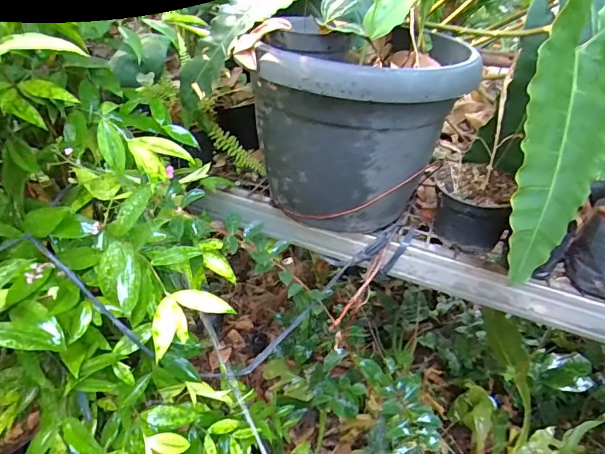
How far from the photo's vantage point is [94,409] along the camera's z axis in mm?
796

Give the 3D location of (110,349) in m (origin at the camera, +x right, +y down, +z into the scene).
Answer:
(-0.317, 0.203, 0.721)

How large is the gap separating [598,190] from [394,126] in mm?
511

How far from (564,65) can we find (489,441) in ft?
4.24

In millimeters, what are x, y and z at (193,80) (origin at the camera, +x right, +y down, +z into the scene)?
(-178, -240, 715)

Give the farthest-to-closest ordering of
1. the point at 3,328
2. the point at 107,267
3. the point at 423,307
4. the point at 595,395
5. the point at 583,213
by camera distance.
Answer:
1. the point at 423,307
2. the point at 595,395
3. the point at 583,213
4. the point at 107,267
5. the point at 3,328

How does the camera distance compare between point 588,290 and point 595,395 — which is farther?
point 595,395

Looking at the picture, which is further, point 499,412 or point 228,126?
point 499,412

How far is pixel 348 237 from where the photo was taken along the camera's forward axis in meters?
0.80

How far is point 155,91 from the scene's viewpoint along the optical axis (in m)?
0.73

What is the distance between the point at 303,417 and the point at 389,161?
1.21m

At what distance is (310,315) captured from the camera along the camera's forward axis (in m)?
1.60

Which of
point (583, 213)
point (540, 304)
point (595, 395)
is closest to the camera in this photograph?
point (540, 304)

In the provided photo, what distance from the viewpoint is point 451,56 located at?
74.7cm

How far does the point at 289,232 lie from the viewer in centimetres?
83.5

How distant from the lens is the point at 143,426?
781 millimetres

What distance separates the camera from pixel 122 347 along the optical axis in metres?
0.73

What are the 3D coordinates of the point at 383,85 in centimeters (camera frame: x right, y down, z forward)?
(9.9, -17.4, 53.3)

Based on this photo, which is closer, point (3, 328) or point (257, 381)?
point (3, 328)

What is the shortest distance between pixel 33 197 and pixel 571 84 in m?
0.82

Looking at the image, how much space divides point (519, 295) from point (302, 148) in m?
0.44

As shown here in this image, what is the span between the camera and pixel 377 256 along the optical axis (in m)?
0.75

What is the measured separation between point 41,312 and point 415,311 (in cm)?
175.0
